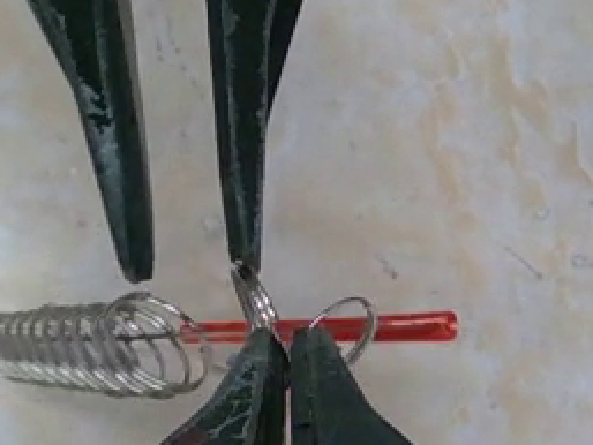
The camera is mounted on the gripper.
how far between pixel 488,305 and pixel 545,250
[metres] 0.034
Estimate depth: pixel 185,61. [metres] 0.331
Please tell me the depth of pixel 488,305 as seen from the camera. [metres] 0.341
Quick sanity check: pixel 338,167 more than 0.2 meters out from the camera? Yes.
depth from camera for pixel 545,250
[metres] 0.351
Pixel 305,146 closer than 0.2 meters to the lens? No.
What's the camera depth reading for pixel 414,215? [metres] 0.341
